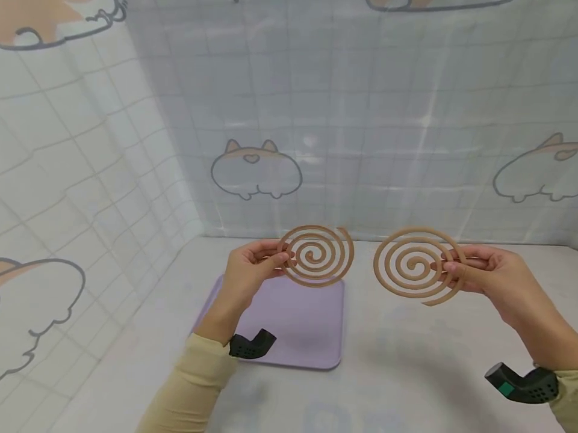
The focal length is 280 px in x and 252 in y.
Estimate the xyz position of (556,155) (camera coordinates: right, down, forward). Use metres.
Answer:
(0.507, -0.129, 0.494)

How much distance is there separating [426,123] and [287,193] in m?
0.34

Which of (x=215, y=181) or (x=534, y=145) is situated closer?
(x=534, y=145)

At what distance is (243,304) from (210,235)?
1.627ft

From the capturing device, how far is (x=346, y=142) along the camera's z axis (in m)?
0.56

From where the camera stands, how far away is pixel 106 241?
1.719 ft

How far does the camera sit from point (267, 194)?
68.3 cm

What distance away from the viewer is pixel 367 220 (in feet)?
2.22

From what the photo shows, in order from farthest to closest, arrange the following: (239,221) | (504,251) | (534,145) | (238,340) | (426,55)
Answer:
(239,221), (534,145), (426,55), (238,340), (504,251)

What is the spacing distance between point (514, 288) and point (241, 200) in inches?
22.53

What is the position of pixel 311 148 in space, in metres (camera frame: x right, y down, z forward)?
(0.047, -0.157, 0.579)

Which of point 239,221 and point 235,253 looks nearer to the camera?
point 235,253

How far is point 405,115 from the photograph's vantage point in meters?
0.49

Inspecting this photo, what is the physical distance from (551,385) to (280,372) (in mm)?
369

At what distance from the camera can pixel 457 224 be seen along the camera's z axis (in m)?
0.64

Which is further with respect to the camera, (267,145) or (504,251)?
(267,145)

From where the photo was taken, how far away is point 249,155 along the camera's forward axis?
599 mm

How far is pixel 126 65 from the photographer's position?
1.650 ft

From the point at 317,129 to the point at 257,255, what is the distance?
0.30 meters

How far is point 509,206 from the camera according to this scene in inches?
23.14

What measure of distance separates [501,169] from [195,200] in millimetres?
703

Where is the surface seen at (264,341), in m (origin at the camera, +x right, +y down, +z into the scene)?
(-0.033, 0.187, 0.382)

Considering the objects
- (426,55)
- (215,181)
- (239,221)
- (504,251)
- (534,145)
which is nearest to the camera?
(504,251)
